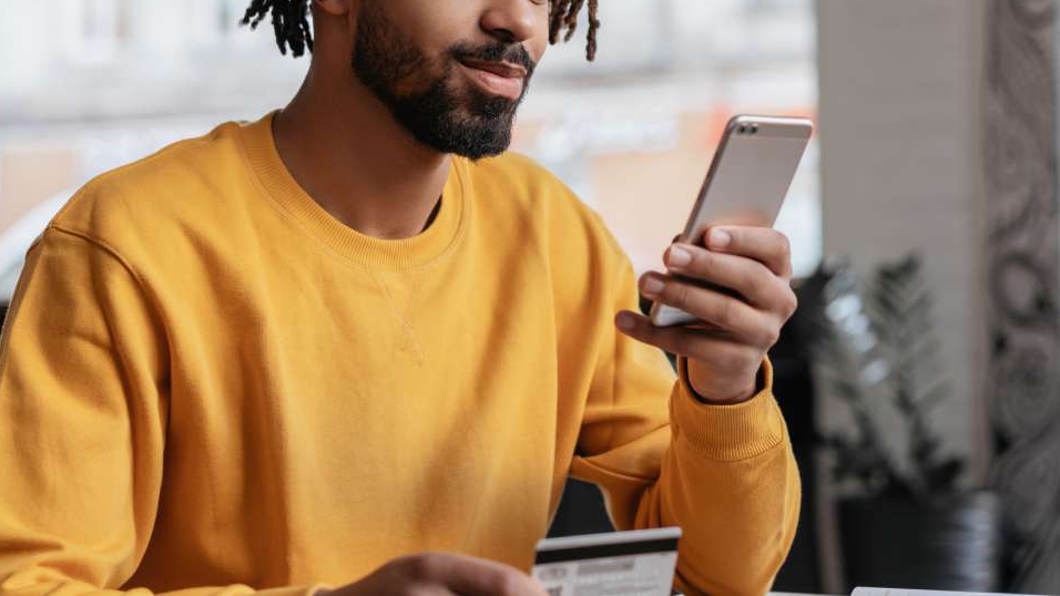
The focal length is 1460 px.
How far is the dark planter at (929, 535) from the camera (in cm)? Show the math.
Opposite edges: (843, 547), (1001, 540)
Actual span ≈ 30.4 cm
Apparent span = √((1001 − 843)² + (547 − 540)²) = 158 px
Depth = focal length × actual span / apparent span = 1460 × 30.4 / 158 = 280.9 cm
